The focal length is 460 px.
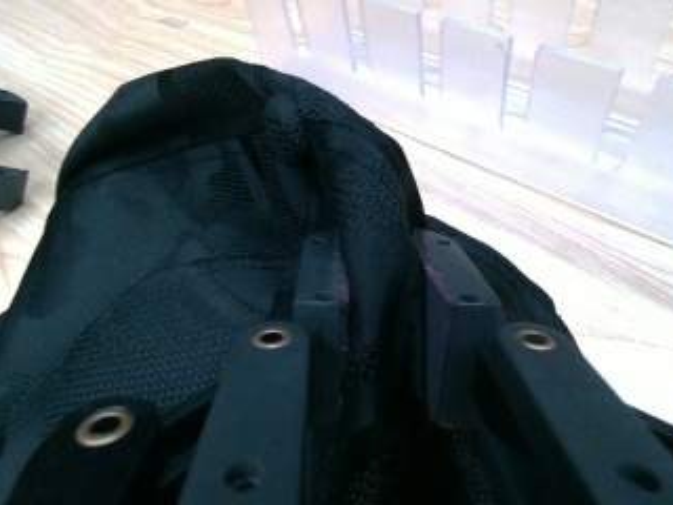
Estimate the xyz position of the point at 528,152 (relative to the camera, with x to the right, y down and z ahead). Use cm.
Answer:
(8.3, -4.3, 19.6)

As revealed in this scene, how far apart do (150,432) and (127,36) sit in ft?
1.134

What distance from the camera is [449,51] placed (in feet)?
0.614

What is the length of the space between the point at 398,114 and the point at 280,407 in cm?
20.0

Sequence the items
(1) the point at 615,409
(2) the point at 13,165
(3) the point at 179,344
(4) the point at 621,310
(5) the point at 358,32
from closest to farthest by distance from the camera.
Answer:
(1) the point at 615,409
(3) the point at 179,344
(4) the point at 621,310
(5) the point at 358,32
(2) the point at 13,165

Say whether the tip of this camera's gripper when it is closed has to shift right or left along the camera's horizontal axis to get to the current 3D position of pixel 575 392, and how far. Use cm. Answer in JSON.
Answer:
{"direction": "right", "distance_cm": 2.1}

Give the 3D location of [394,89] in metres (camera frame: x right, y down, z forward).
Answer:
(0.028, -0.079, 0.221)

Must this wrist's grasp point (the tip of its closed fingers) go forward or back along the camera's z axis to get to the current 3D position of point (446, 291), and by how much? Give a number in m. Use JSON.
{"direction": "back", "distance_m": 0.034}

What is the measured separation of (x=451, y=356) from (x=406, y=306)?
0.016 m

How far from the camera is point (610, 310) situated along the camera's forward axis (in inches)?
6.78

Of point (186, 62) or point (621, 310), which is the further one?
point (186, 62)

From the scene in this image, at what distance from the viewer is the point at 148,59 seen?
0.306m

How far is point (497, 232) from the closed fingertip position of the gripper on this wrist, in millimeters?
105

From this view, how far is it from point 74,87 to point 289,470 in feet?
1.074

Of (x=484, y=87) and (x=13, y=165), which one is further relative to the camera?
(x=13, y=165)

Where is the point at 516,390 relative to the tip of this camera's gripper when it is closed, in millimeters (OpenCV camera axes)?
(15, 12, -51)

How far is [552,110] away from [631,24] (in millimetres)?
64

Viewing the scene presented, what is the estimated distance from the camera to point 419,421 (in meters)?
0.086

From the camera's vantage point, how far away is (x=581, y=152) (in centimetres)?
18.0

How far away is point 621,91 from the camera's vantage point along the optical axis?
15.4 centimetres

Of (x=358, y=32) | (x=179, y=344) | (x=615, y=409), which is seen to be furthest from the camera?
(x=358, y=32)

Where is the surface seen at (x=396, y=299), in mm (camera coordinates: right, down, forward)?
(12, 9, 89)

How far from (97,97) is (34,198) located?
84 mm

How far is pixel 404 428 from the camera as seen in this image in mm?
86

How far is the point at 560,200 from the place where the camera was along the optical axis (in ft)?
0.663

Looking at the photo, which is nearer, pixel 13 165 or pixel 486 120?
pixel 486 120

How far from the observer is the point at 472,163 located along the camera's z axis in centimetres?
22.1
